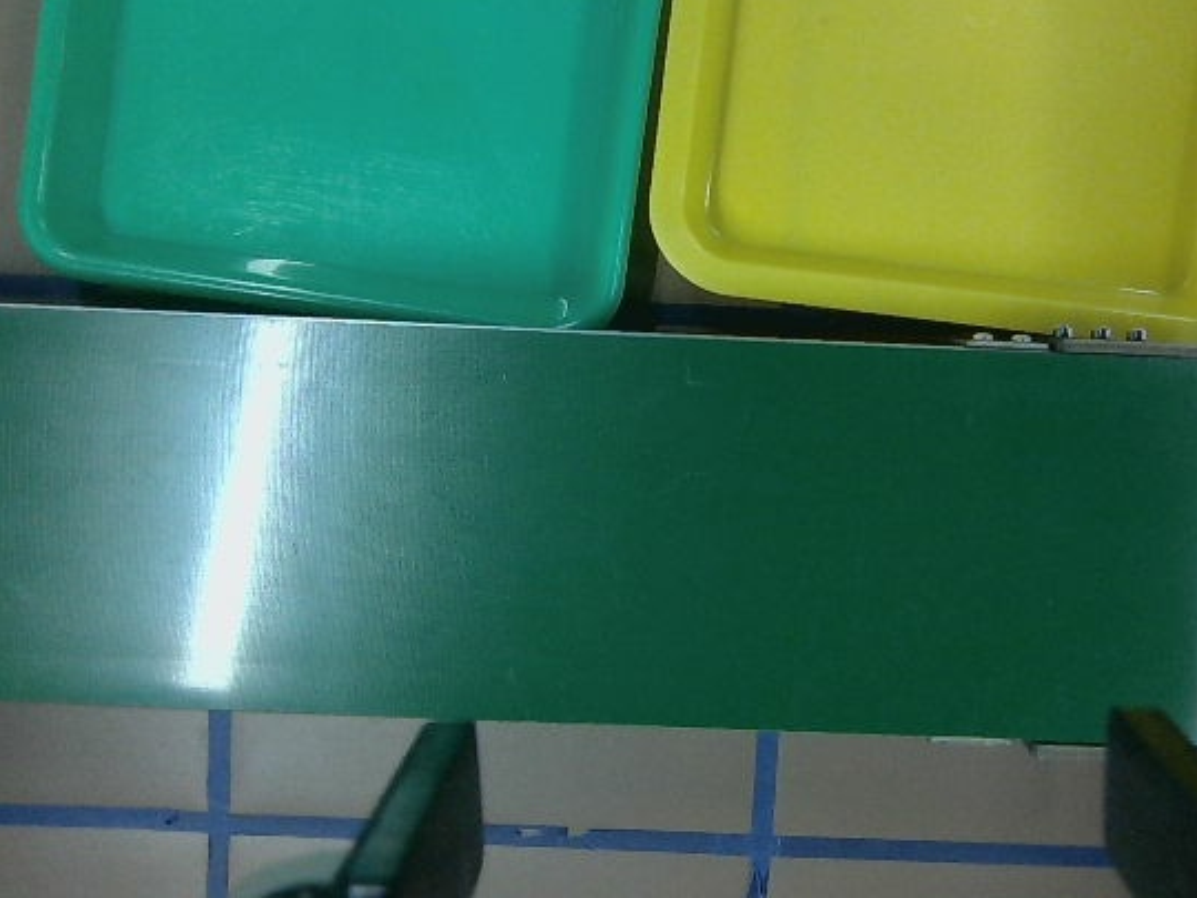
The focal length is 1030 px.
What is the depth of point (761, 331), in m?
0.46
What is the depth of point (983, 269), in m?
0.45
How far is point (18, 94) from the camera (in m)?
0.44
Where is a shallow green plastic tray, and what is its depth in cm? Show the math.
Position in the image: (342, 72)
Endpoints: (42, 23), (649, 87)
Apparent size = √((649 − 42)² + (87 − 23)²) = 610 px
Real size ≈ 24.8 cm
Distance = focal length × real size / apparent size = 1030 × 24.8 / 610 = 41.9 cm
